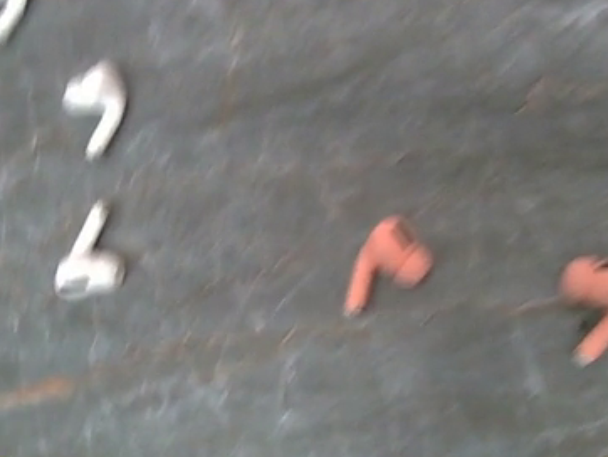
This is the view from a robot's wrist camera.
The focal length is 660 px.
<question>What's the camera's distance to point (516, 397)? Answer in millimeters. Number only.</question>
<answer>198</answer>
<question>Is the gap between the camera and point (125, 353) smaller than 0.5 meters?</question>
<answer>Yes</answer>
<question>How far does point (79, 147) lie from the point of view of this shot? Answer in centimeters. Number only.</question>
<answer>25.2</answer>
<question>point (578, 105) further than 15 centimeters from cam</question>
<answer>Yes</answer>
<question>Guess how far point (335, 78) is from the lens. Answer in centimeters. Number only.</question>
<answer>23.2</answer>
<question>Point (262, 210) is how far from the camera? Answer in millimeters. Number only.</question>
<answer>229</answer>
